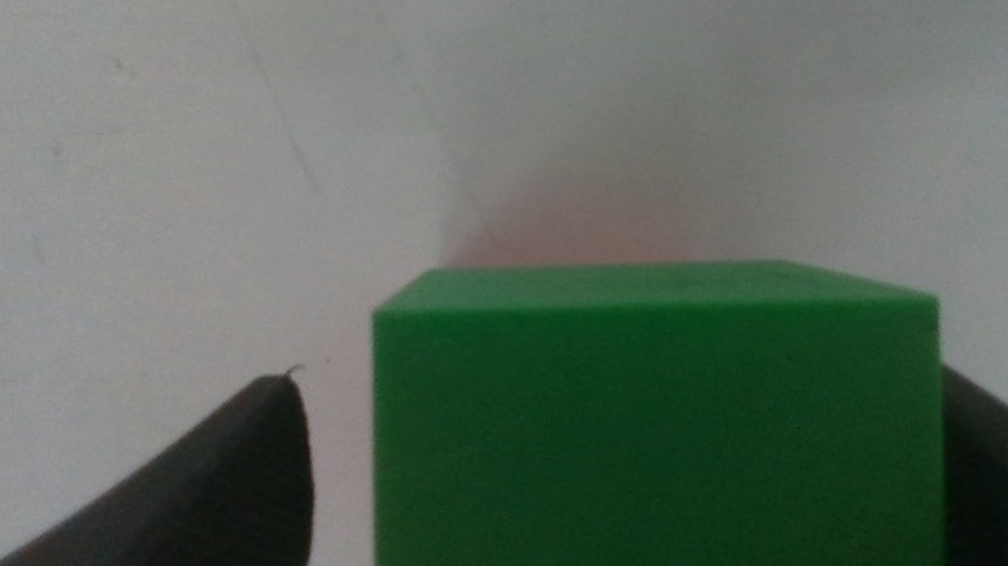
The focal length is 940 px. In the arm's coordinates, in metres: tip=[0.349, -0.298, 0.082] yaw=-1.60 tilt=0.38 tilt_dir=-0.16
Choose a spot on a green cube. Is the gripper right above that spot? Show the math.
Green cube: pixel (656, 411)
Going straight down, the gripper lands at: (608, 423)
Gap right in the picture ≈ 0.003 m
Gap up in the picture ≈ 0.008 m
Picture right, in the arm's axes = (cos(yaw), sin(yaw)) = (cos(-1.60), sin(-1.60)) = (-0.029, -1.000)
Picture up, in the arm's axes = (-sin(yaw), cos(yaw)) = (1.000, -0.029)
Move = gap right × picture right + gap up × picture up = 0.003 × (-0.029, -1.000) + 0.008 × (1.000, -0.029) = (0.008, -0.003) m
New position = tip + move = (0.349, -0.298) + (0.008, -0.003) = (0.357, -0.301) m
Length of the move = √(0.008² + (-0.003)²) = 0.009 m
Lined up (within 0.02 m)? 0.009 < 0.02, so yes
